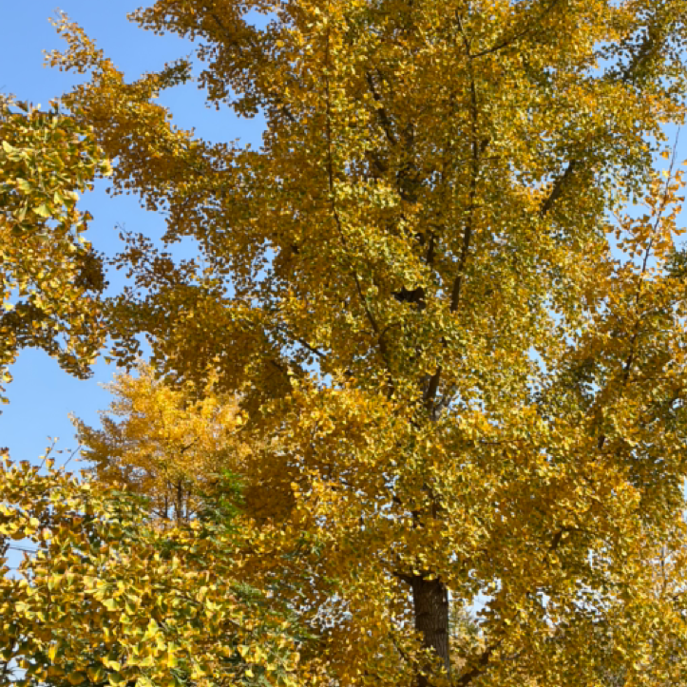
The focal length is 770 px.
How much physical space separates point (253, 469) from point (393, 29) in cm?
444

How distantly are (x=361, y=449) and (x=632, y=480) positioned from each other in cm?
247

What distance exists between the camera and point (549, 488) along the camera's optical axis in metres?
5.33

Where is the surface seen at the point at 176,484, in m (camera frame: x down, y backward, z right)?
(2.53, -14.38, -2.99)

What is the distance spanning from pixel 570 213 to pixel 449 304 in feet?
5.70

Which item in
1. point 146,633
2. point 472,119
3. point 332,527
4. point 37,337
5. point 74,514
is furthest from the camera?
point 37,337

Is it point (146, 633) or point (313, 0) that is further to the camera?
point (313, 0)

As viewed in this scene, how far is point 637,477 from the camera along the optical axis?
606 centimetres

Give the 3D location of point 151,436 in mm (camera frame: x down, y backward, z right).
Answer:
(1739, -14951, -3575)

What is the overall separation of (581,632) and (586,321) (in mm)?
2575

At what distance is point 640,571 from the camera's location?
205 inches

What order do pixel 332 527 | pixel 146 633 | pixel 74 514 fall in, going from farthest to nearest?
1. pixel 332 527
2. pixel 74 514
3. pixel 146 633

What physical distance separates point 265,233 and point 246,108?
2.29 meters

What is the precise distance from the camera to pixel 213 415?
16223 mm

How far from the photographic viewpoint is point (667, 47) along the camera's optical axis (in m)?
7.73

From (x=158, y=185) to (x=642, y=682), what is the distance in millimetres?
5667

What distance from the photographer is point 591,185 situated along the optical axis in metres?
7.19

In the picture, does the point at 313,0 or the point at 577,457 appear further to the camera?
the point at 313,0

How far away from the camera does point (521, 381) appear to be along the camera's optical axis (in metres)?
6.05

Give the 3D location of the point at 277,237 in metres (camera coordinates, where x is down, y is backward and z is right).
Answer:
(-0.85, -6.17, -0.51)

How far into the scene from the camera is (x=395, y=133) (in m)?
7.65

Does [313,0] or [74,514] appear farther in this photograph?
[313,0]

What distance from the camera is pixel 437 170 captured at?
22.4 ft
